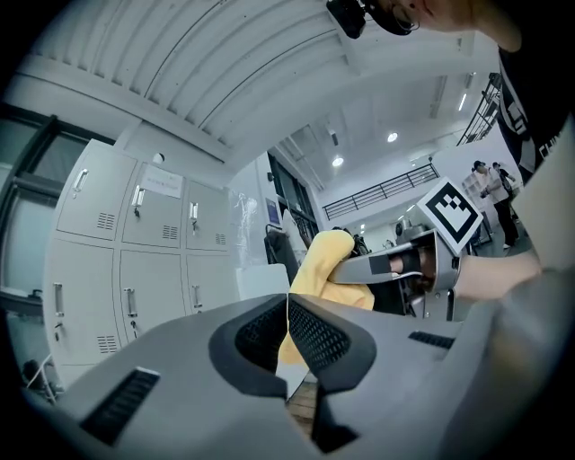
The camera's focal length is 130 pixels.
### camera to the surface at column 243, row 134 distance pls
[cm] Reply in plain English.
From where the picture was taken, the surface at column 243, row 134 is about 152.1 cm away.

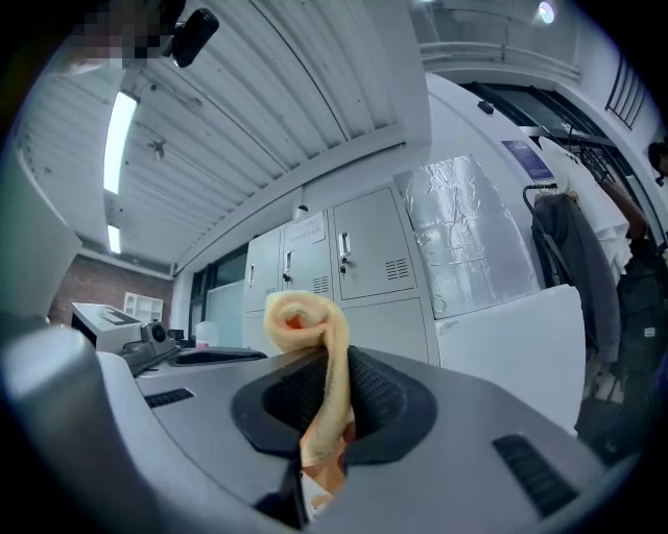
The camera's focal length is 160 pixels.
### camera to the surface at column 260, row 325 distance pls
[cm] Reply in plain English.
From where the picture was taken, the surface at column 260, row 325 is about 72.4 cm away.

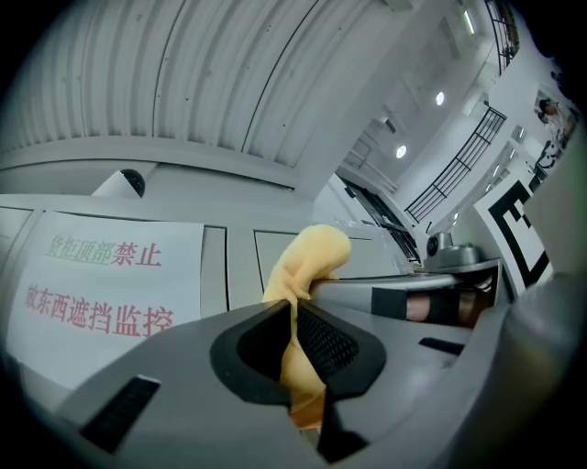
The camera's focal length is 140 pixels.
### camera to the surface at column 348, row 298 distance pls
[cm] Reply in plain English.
From where the picture was taken, the surface at column 348, row 298 is about 8.6 cm away.

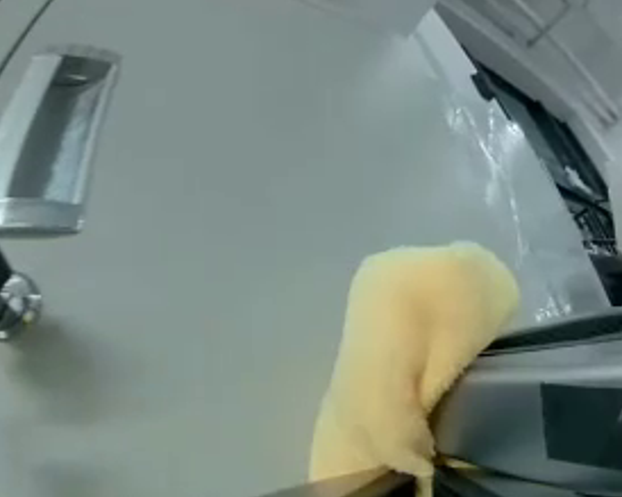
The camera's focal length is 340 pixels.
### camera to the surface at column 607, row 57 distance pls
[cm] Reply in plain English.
From where the picture was taken, the surface at column 607, row 57 is about 364.1 cm away.

